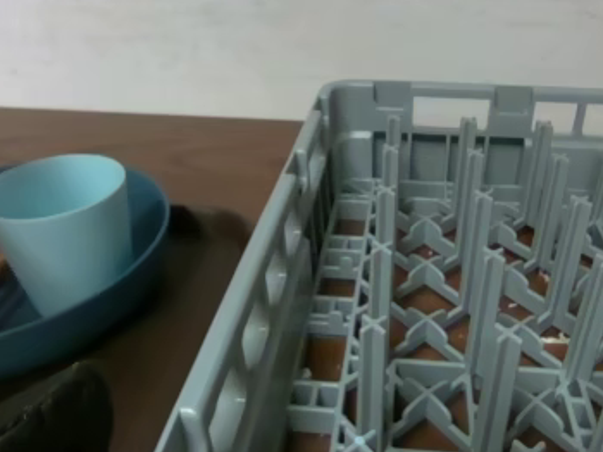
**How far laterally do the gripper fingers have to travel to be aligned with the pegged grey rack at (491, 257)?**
right: 5.6 cm

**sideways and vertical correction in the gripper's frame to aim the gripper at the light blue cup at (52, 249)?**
left: 16.7 cm and down: 7.1 cm

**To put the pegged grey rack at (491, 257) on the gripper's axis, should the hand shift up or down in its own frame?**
down

